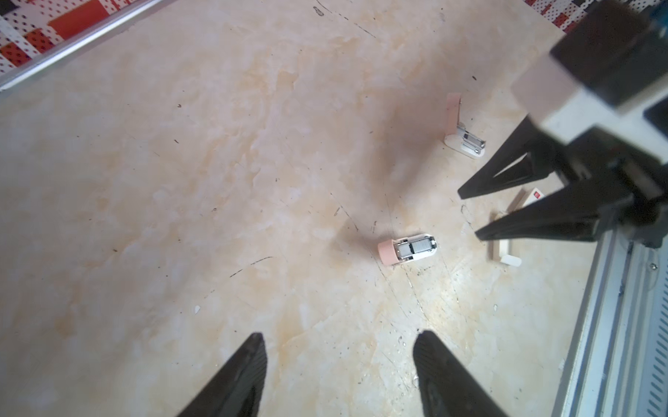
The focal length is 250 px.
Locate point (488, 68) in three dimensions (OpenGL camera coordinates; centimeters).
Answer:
(27.7, 23.6, -43.6)

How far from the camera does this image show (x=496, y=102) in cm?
41.5

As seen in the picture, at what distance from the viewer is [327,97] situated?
1.193 feet

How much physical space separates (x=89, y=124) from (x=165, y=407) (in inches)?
11.84

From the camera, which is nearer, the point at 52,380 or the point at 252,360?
the point at 252,360

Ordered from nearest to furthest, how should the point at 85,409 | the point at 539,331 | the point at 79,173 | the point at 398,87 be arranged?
the point at 85,409 < the point at 79,173 < the point at 539,331 < the point at 398,87

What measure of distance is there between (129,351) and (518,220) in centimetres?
35.8

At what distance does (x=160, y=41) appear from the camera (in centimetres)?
34.6

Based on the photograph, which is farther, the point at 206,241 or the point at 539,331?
the point at 539,331

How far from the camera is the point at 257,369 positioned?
0.292 feet

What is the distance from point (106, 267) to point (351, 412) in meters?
0.29

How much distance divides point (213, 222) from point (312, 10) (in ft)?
1.17

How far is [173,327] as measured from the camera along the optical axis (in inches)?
10.12

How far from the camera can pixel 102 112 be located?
307 mm

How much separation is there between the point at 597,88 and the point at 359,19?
0.41 meters

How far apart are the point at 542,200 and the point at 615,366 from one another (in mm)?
330

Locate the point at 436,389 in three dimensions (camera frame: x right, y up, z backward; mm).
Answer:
(32, -52, -77)

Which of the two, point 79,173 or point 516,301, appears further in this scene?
point 516,301

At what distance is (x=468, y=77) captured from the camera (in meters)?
0.42

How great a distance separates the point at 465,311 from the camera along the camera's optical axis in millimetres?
306

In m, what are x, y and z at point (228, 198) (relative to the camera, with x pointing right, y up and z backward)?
(-0.125, 0.011, -0.301)

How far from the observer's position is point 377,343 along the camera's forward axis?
281mm

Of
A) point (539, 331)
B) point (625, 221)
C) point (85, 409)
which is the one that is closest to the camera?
point (625, 221)
